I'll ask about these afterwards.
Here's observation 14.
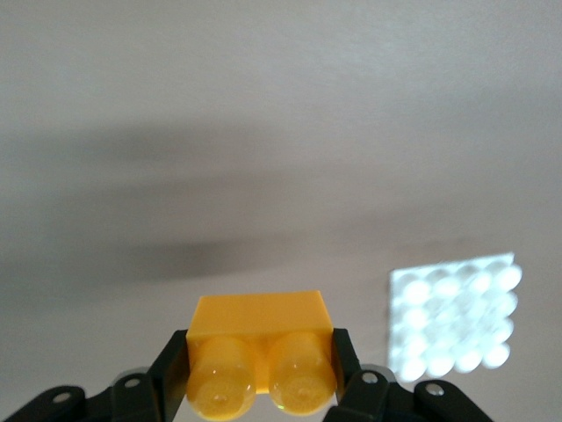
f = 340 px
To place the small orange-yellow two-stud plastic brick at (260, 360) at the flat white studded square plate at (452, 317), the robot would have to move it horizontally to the right in the image.
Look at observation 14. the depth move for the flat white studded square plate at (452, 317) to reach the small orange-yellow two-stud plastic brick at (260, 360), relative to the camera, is closer
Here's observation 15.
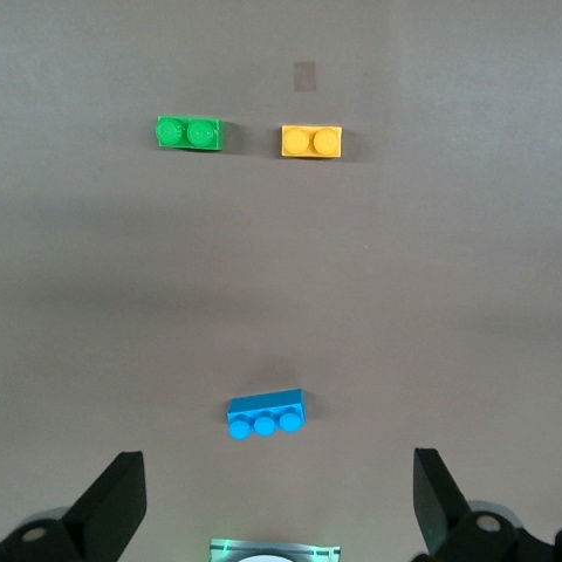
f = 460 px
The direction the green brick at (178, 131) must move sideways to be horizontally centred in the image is right.
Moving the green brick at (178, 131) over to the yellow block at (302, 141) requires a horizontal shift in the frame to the right.
